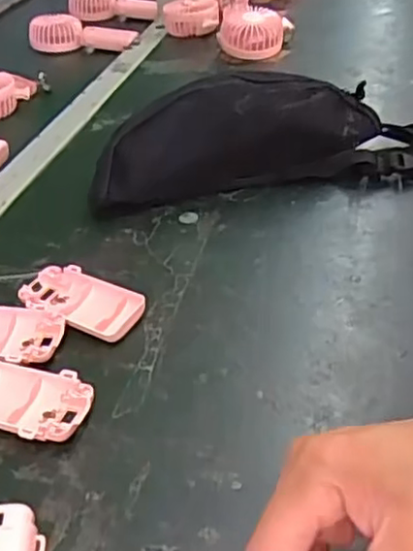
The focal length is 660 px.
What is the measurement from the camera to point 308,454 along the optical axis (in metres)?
0.269

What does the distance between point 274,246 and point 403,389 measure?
6.65 inches

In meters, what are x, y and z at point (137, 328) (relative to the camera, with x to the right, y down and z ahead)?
(-0.049, 0.037, 0.467)

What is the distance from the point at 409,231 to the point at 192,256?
17.8 centimetres

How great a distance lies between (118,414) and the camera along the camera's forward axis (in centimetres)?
41.1

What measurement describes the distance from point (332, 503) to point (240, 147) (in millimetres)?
388

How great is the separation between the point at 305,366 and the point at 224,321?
6.8 centimetres

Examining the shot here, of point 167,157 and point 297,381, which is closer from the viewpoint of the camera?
point 297,381

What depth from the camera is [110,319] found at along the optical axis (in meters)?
0.464

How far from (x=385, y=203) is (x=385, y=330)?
0.537 feet

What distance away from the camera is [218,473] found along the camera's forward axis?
14.67 inches

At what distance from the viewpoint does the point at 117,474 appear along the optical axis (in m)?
0.375

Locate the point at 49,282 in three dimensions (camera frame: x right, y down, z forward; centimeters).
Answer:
(-12.1, 0.6, 50.7)

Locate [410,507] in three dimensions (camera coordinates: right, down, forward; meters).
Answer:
(0.076, 0.087, 0.258)

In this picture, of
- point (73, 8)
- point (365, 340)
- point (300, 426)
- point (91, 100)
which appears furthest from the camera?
point (73, 8)

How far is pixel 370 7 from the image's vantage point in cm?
102.5

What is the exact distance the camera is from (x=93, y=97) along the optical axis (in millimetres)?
803

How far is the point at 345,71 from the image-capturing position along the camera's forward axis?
2.672ft

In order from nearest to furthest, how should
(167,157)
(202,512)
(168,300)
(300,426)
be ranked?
1. (202,512)
2. (300,426)
3. (168,300)
4. (167,157)

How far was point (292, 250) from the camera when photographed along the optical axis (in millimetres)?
534

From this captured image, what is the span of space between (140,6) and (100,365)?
31.87 inches

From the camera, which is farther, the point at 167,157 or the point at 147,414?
the point at 167,157

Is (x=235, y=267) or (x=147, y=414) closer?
(x=147, y=414)
